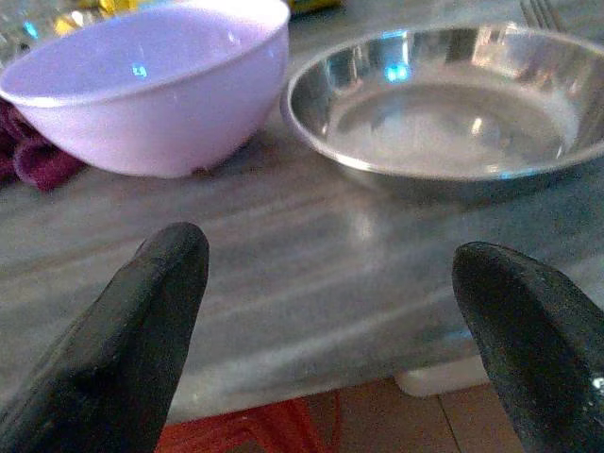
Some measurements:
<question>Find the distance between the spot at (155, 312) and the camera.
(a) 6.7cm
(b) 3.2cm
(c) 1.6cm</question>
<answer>(a) 6.7cm</answer>
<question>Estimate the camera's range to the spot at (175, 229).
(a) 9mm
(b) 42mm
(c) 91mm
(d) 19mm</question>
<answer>(c) 91mm</answer>
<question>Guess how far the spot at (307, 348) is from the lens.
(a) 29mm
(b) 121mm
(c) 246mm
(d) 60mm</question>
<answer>(b) 121mm</answer>
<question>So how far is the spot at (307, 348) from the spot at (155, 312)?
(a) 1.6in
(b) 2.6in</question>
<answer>(b) 2.6in</answer>
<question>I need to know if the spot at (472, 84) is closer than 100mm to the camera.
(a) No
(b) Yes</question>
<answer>(a) No</answer>
